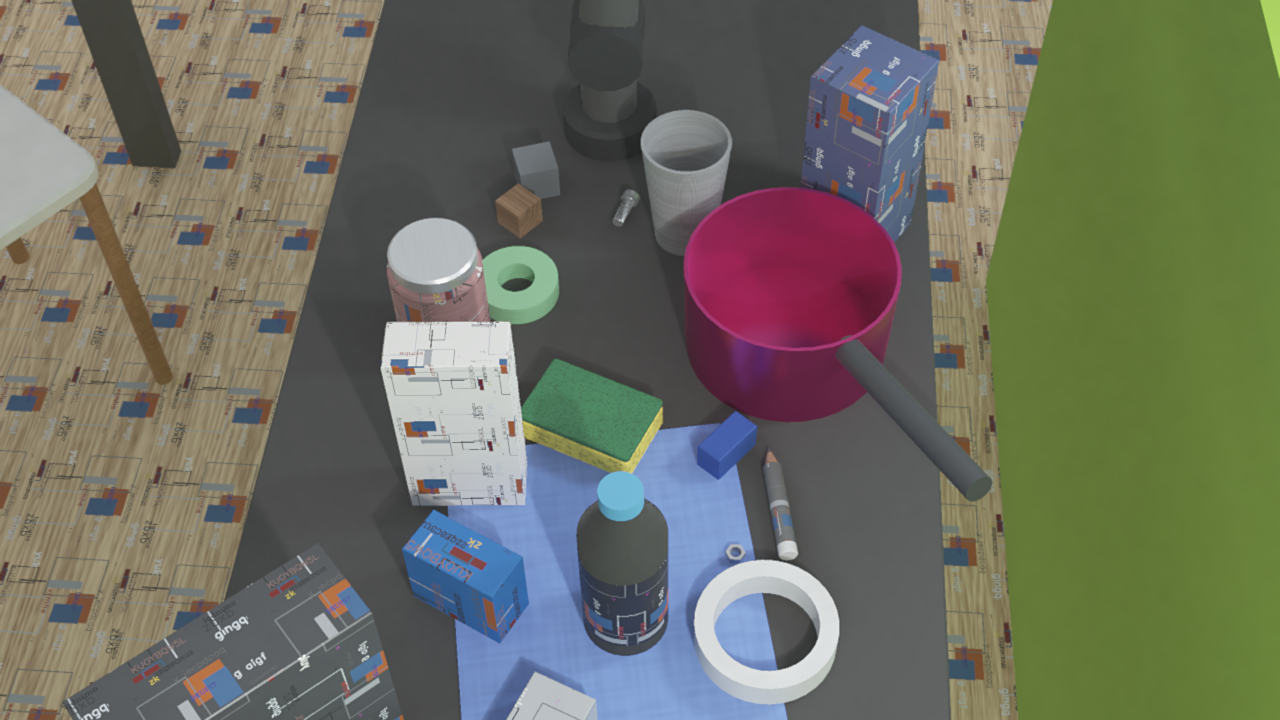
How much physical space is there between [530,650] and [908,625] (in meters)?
0.28

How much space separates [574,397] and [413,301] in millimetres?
145

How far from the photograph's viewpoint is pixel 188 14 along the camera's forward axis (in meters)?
3.03

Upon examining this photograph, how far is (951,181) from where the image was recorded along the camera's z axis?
2738mm

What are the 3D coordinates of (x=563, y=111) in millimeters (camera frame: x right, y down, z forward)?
(-69, -226, 1457)

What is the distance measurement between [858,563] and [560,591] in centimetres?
22.3

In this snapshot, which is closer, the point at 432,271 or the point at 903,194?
the point at 432,271

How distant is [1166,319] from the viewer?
1501 millimetres

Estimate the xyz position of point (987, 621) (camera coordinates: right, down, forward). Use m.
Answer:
(0.481, 0.362, 2.220)

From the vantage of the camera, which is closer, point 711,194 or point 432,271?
point 432,271

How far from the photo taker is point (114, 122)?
2.85 m

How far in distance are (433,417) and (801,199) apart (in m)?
0.37

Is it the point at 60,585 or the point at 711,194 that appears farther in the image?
the point at 60,585

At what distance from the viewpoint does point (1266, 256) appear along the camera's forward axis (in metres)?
1.23

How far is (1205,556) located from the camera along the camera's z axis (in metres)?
1.34

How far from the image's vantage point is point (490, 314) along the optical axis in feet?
4.42

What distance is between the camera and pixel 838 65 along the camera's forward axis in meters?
1.26

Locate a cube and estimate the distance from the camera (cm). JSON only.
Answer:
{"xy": [519, 210], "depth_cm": 138.6}
